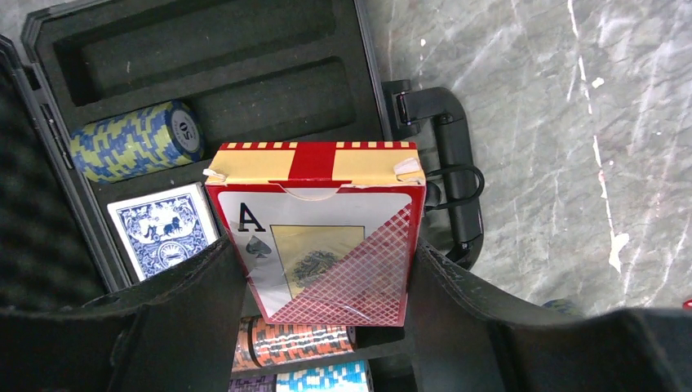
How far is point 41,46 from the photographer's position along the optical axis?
215 mm

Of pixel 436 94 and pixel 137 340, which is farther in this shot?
pixel 436 94

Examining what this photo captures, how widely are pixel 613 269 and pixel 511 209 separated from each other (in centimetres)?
10.0

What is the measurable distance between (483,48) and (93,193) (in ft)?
0.94

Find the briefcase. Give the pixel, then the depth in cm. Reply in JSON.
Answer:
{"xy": [204, 49], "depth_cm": 23.0}

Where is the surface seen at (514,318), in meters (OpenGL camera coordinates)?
(0.030, -0.022, -0.063)

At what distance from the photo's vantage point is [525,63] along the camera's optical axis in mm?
248

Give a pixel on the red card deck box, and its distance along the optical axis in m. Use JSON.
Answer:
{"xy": [322, 233], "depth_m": 0.115}

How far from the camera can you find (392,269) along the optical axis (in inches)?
5.01

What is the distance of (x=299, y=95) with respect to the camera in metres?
0.23

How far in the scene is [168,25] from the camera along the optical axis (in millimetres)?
226

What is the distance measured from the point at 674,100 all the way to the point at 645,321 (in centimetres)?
30.8

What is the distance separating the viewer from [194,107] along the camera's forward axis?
238mm

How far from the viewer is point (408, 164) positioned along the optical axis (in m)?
0.10

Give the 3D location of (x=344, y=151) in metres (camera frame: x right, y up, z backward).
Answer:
(0.000, 0.015, -0.110)

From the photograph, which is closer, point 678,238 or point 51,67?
point 51,67

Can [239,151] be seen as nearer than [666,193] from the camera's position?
Yes

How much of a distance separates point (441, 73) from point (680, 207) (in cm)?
21.2

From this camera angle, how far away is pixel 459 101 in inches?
9.60
